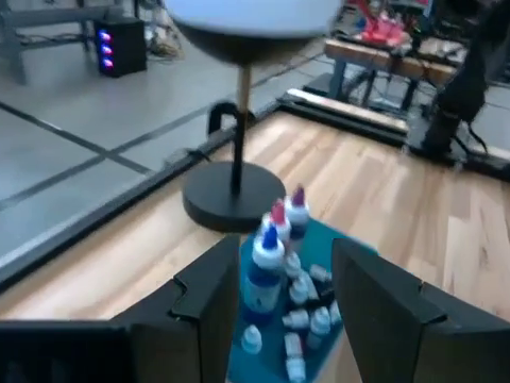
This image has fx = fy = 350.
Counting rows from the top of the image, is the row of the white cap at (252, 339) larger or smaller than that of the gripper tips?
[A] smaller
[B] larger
B

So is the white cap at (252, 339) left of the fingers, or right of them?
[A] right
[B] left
B

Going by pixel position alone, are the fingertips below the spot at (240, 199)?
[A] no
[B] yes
B

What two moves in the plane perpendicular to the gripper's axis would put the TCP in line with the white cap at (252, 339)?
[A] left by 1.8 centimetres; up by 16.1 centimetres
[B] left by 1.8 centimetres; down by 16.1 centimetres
B

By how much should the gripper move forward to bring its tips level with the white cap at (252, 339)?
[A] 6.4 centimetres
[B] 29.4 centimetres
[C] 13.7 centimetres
C

